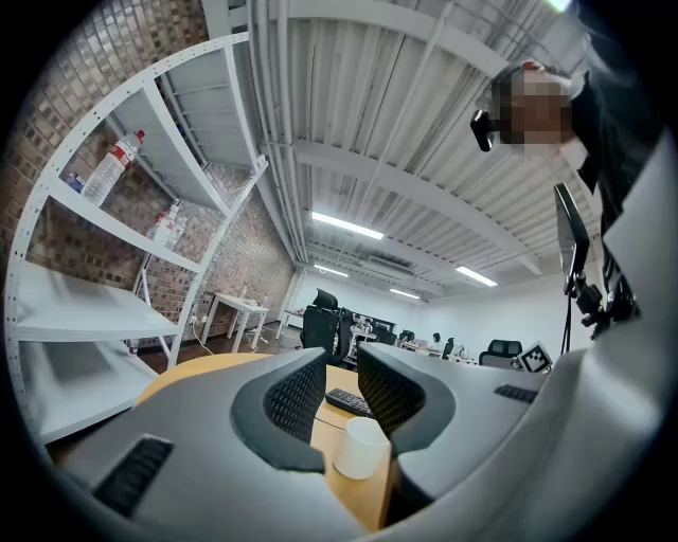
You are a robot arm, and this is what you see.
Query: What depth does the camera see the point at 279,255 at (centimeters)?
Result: 366cm.
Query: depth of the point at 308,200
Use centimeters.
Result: 286cm.
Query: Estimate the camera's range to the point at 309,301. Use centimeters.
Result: 441cm.
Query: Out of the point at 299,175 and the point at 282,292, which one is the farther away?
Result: The point at 282,292.
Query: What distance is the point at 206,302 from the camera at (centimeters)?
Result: 162cm.
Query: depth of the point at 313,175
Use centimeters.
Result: 222cm.
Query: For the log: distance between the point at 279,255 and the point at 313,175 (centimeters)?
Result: 209cm.
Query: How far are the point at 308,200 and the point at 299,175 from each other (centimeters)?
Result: 66cm.
